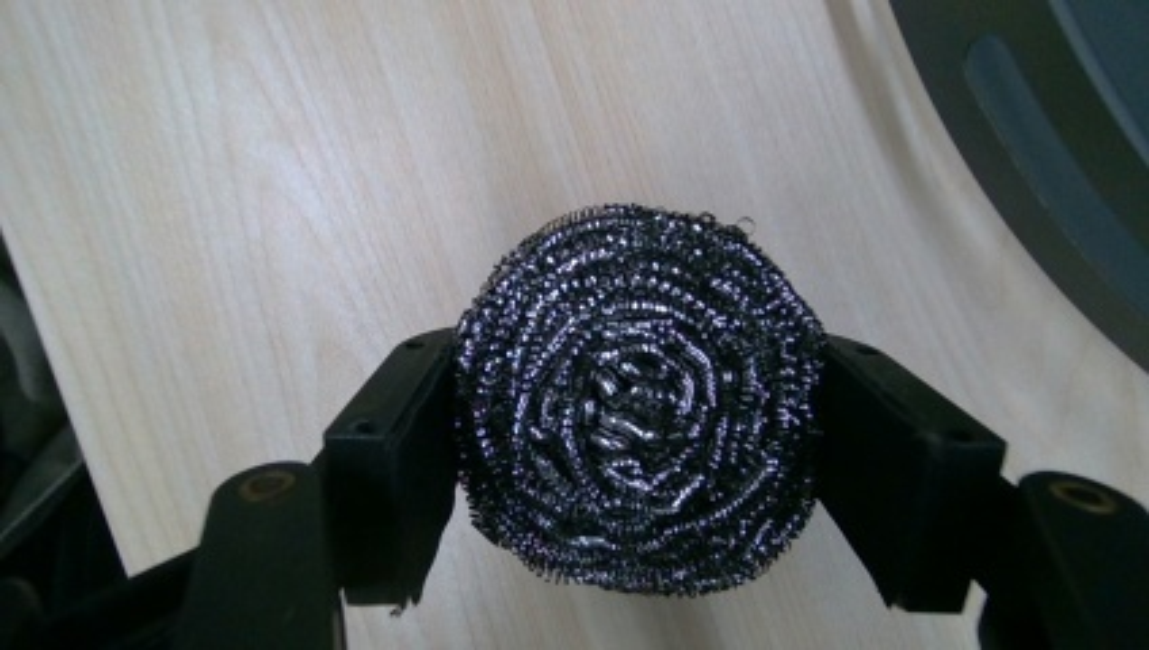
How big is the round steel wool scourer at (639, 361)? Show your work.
Physical size ≈ 4.8 cm
Edges: (633, 590), (644, 209)
Apparent size = √((644 - 633)² + (590 - 209)²) = 381 px
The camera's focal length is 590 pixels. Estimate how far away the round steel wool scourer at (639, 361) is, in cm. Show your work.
Depth = focal length × physical size / apparent size = 590 × 4.8 / 381 = 7.4 cm
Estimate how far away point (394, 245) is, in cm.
15.0
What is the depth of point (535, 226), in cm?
15.0
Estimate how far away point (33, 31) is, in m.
0.150
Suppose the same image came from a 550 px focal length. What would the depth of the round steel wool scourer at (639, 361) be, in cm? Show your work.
Depth = focal length × physical size / apparent size = 550 × 4.8 / 381 = 6.9 cm
